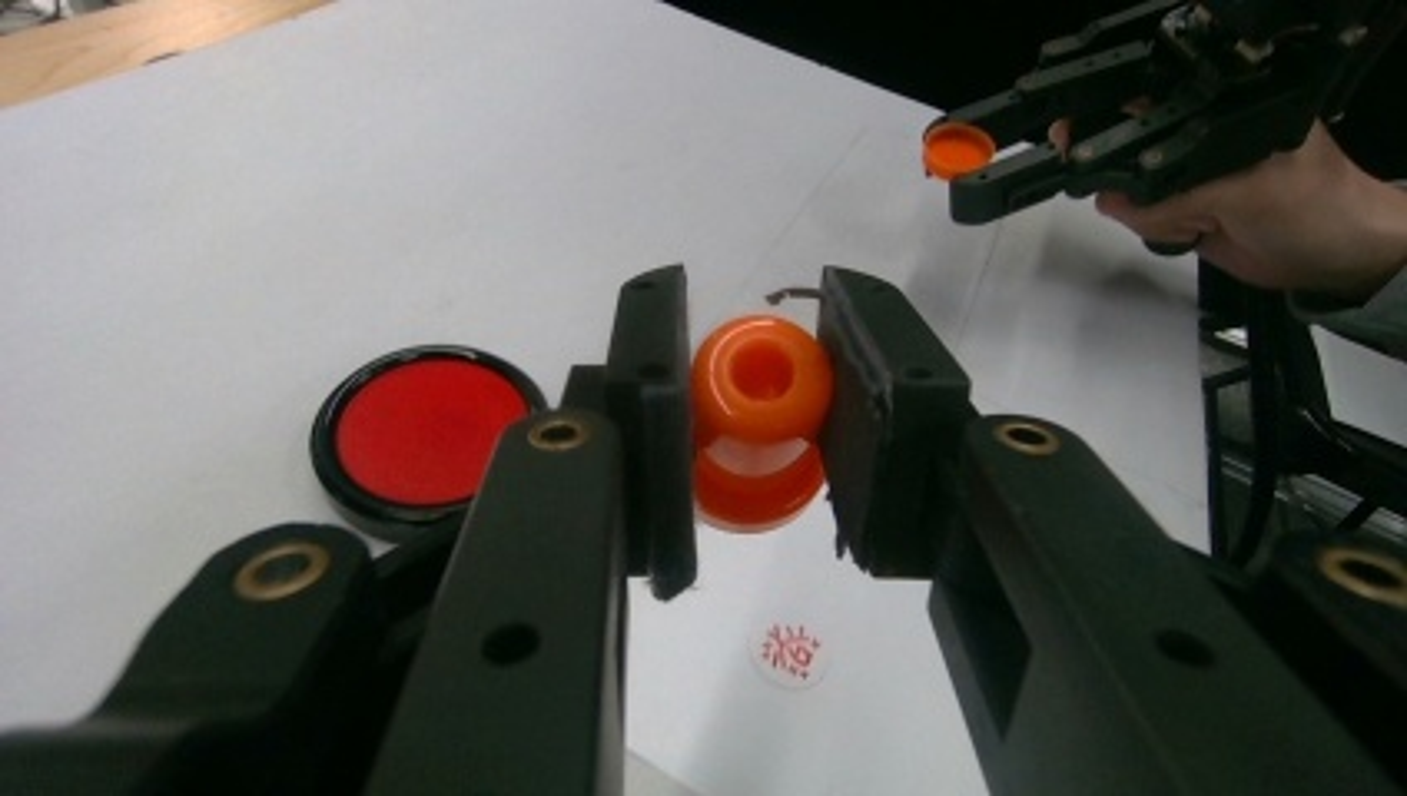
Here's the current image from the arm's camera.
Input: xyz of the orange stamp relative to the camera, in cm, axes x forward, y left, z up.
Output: 9.9, -0.8, 0.0
